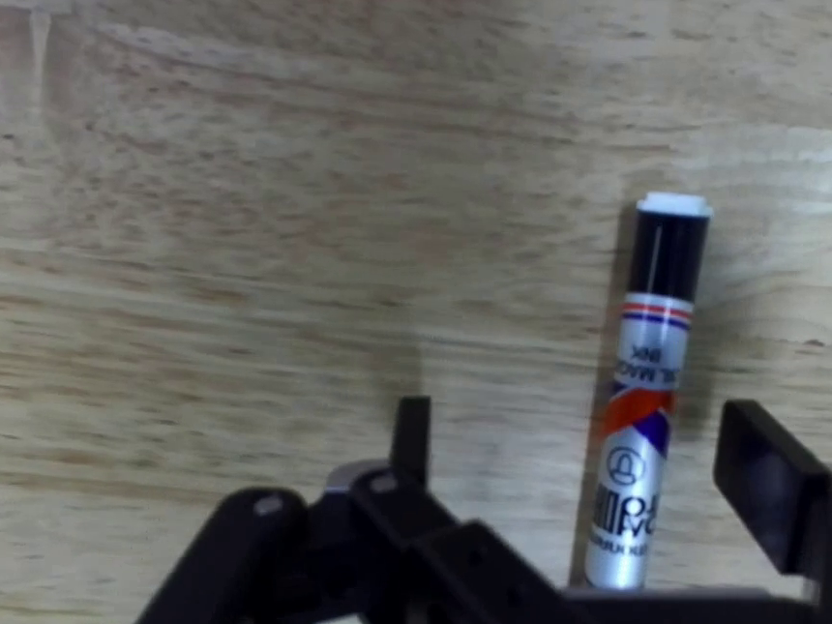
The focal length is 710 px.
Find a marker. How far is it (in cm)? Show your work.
Location: (672, 214)
Endpoints: (611, 386), (674, 395)
Size in pixels = √((674 - 611)² + (395 - 386)²) = 64 px
Real size ≈ 1.4 cm
Depth = focal length × real size / size in pixels = 710 × 1.4 / 64 = 15.5 cm
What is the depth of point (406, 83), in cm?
15.8
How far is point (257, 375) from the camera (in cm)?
17.2
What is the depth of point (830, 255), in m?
0.17
